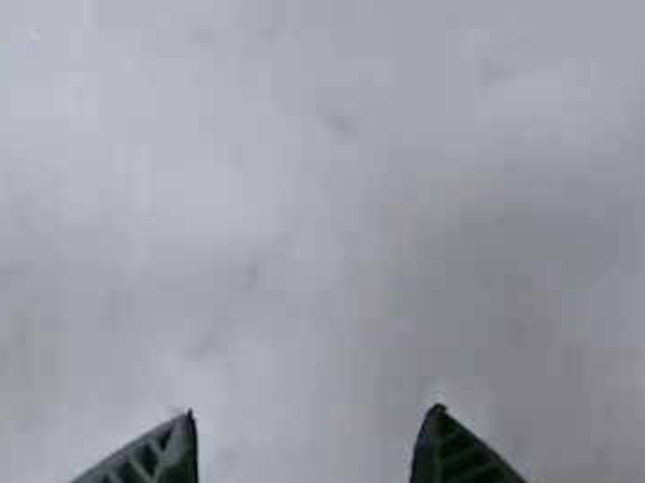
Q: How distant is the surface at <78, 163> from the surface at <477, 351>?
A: 93 mm
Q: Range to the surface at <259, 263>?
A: 173 mm
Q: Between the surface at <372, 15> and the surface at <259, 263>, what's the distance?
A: 59 mm
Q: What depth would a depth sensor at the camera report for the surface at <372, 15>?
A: 183 mm
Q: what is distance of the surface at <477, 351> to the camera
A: 176 mm
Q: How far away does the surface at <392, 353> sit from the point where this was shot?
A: 174 mm
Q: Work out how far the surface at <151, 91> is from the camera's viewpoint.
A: 175 mm
